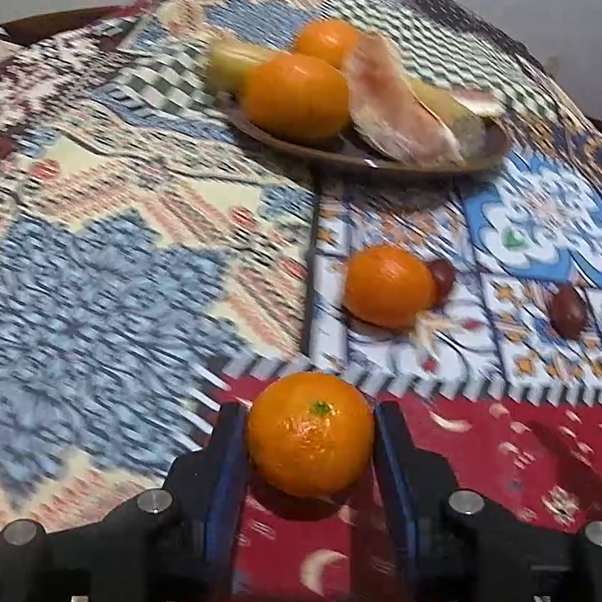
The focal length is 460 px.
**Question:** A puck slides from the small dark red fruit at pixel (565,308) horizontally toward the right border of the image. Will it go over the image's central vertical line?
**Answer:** No

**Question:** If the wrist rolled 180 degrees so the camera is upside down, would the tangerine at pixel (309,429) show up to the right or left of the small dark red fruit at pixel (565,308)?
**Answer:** Right

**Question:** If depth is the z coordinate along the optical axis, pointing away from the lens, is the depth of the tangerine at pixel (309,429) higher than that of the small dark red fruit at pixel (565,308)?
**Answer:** No

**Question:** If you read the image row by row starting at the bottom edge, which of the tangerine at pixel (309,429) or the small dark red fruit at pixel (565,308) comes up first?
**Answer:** The tangerine

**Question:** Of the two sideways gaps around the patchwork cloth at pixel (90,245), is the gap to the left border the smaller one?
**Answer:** Yes

